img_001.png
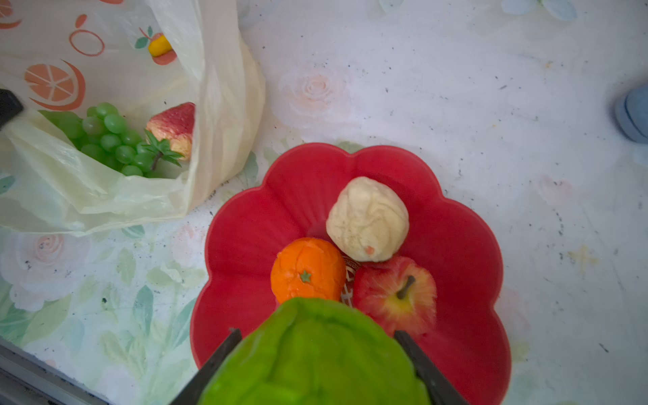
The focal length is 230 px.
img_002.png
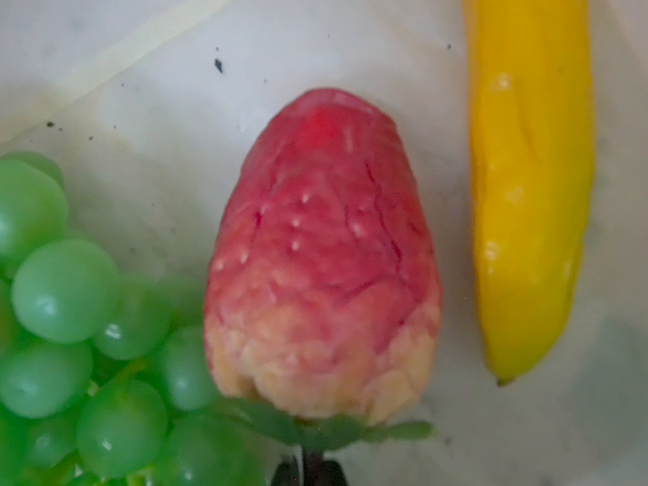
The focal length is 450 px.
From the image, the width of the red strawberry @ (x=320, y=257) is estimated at 5 cm.
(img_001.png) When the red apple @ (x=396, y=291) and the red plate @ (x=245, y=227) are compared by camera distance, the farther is the red plate.
